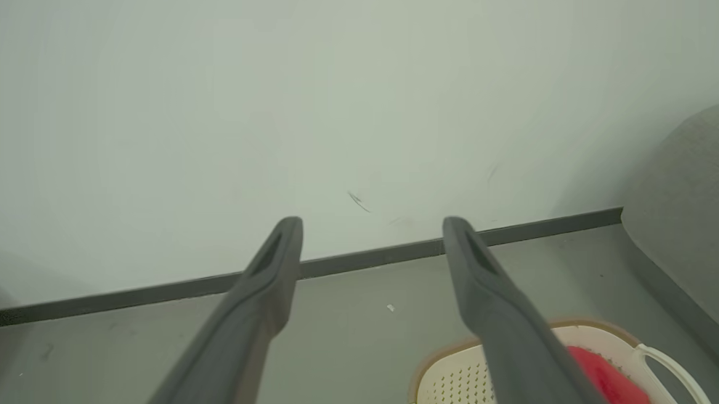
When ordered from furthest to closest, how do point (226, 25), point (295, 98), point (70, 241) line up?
1. point (70, 241)
2. point (295, 98)
3. point (226, 25)

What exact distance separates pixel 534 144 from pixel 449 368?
0.405 meters

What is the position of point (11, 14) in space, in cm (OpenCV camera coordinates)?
(-43.2, -23.2, 42.1)

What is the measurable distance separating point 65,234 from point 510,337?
777mm

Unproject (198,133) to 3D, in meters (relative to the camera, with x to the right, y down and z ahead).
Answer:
(-0.243, -0.103, 0.541)

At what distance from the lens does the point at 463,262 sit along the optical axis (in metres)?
0.088

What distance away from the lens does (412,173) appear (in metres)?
0.622

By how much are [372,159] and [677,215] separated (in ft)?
1.496

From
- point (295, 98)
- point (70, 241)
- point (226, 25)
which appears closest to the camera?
point (226, 25)

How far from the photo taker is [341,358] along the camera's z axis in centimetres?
58.8

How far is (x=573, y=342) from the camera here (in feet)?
1.409

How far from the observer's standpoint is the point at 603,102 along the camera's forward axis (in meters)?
0.567

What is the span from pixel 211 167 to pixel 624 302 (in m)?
0.737

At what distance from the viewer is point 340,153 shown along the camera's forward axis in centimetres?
58.5

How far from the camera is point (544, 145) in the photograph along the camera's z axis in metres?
0.610

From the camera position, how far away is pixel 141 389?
1.890 ft

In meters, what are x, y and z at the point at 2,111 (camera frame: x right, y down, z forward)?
(-0.501, -0.127, 0.492)

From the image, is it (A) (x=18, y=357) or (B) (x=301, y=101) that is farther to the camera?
(A) (x=18, y=357)

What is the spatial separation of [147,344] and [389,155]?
1.751 ft

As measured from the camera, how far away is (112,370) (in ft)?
2.002

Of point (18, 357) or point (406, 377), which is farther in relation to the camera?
point (18, 357)

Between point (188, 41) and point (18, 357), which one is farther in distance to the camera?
point (18, 357)

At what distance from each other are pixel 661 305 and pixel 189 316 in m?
0.841
